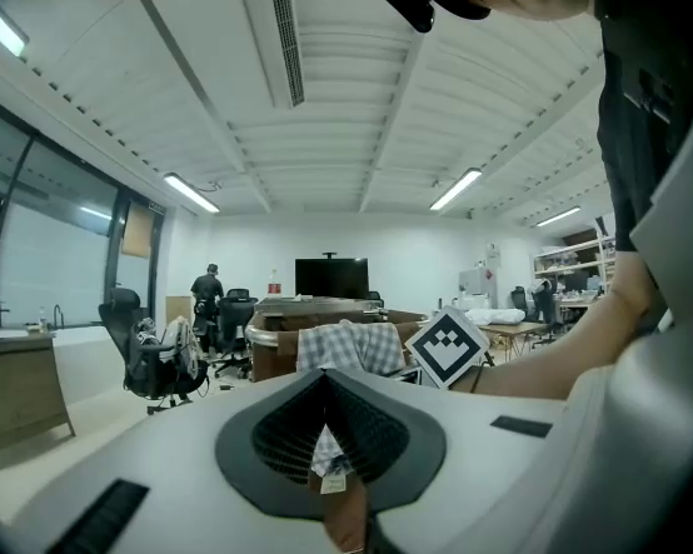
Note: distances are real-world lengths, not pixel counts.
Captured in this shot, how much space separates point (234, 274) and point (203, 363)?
254.9 cm

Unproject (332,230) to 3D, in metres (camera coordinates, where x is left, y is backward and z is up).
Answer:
(0.281, -3.707, 0.931)

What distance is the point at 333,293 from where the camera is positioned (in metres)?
3.207

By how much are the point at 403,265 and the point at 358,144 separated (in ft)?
7.881

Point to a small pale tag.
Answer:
(332,483)

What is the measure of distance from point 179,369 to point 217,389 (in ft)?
3.478

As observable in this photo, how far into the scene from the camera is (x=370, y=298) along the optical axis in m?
3.442

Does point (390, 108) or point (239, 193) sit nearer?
point (390, 108)

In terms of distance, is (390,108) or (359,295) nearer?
(390,108)

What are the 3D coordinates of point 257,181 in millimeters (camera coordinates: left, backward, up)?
(1404, -2613, 1532)

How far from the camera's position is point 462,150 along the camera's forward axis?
216.6 cm

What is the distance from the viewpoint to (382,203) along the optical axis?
380.5cm

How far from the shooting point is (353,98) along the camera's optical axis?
144.2 cm

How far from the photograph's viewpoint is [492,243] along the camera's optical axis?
12.892 feet

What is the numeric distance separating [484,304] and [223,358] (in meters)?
4.147

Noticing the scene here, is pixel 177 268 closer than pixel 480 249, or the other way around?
pixel 177 268

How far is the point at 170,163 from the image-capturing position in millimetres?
1805

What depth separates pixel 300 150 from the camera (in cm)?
217.0
